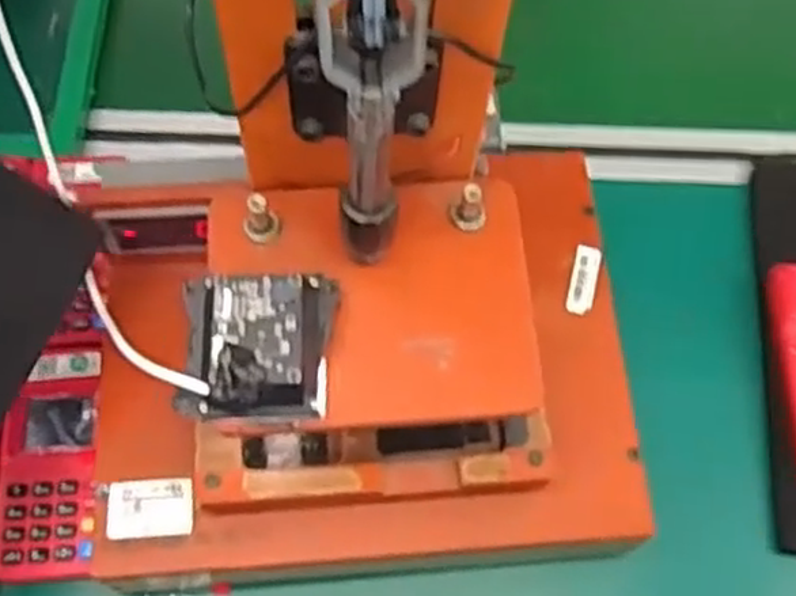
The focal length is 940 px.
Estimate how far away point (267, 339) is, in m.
0.356
